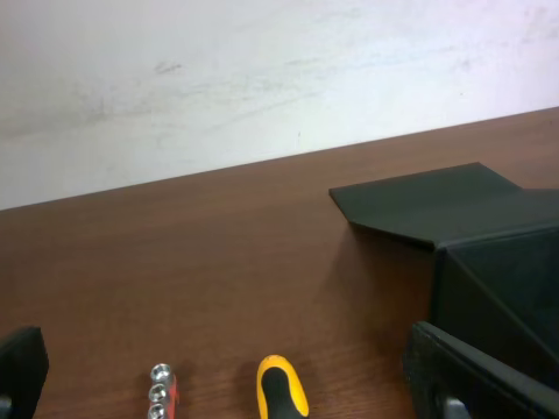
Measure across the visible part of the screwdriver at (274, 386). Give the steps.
Real size ≈ 2.8 cm
Endpoints: (257, 386), (302, 386)
Size in pixels = 302 − 257 = 45 px
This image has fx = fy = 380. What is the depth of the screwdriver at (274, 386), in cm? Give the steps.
Depth = focal length × real size / size in pixels = 380 × 2.8 / 45 = 23.6 cm
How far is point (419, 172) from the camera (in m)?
0.512
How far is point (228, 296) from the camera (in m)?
0.362
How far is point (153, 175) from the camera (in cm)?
62.8
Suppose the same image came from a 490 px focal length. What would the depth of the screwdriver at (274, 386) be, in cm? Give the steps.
Depth = focal length × real size / size in pixels = 490 × 2.8 / 45 = 30.5 cm
